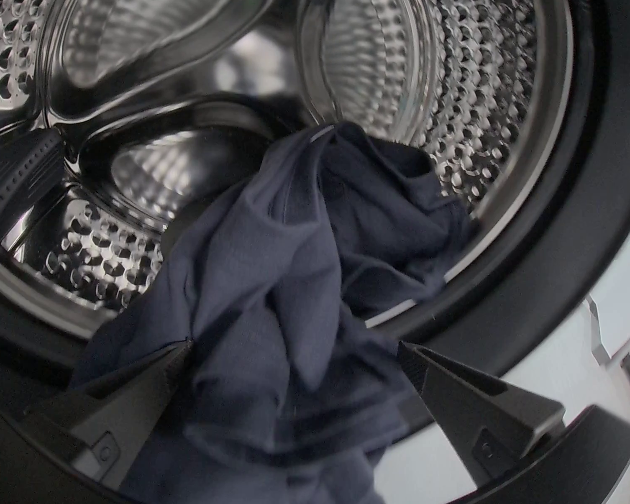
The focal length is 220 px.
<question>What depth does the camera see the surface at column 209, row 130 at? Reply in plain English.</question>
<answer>It's about 192 millimeters away.</answer>
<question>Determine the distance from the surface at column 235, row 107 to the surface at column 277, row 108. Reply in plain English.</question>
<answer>~44 millimeters</answer>
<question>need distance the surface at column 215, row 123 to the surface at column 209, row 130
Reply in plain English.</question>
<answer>11 millimeters</answer>
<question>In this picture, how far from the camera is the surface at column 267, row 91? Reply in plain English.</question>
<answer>The depth is 180 millimeters.</answer>
